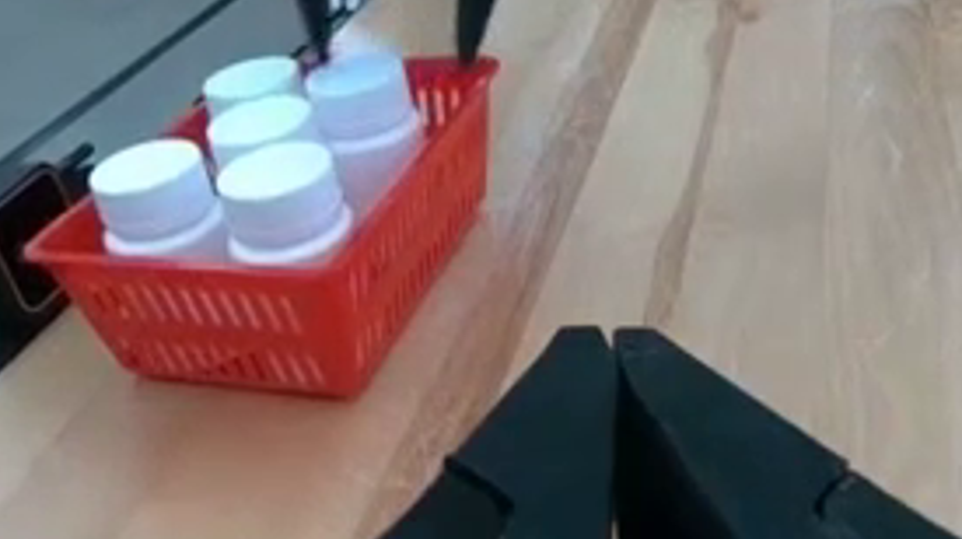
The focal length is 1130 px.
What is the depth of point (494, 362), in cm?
36.3
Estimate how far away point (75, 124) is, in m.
2.720
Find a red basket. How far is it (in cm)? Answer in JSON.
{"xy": [288, 330], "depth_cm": 34.1}
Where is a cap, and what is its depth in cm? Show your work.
Pixel: (281, 194)
Edges: (225, 213), (335, 179)
Size in pixels = sqrt((335 - 225)**2 + (213 - 179)**2) = 115 px
True size ~ 3.4 cm
Distance from the camera = focal length * true size / size in pixels = 1130 * 3.4 / 115 = 33.4 cm
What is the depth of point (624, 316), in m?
0.373
